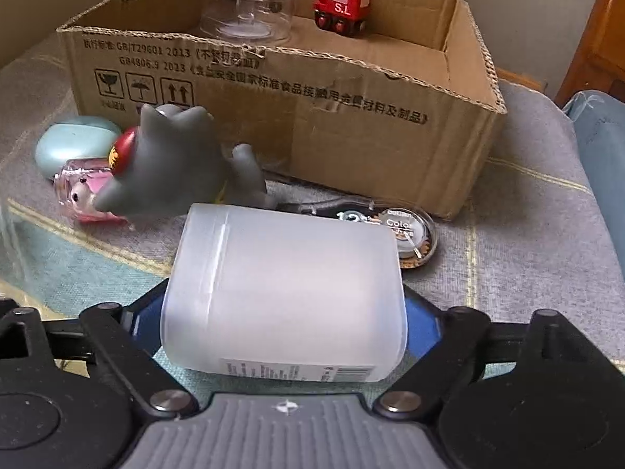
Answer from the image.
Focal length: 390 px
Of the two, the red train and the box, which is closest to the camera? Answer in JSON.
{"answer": "box"}
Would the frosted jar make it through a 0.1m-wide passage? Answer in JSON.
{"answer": true}
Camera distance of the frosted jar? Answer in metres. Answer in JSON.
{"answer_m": 0.121}
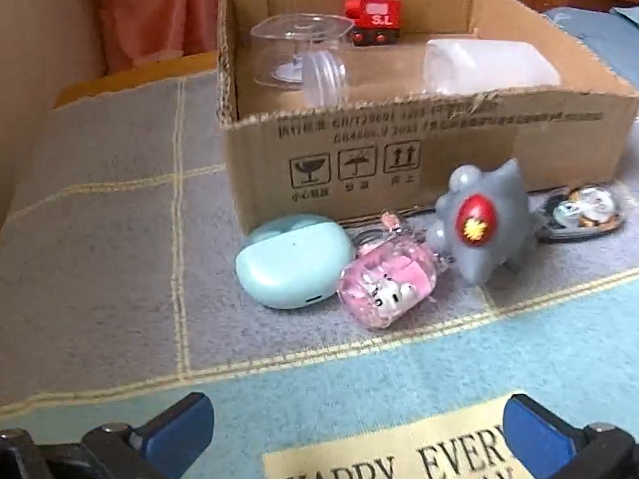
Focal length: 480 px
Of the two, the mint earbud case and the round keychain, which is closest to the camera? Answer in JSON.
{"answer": "mint earbud case"}
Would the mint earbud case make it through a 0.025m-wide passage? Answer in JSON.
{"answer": false}
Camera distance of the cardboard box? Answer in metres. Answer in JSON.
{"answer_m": 0.239}
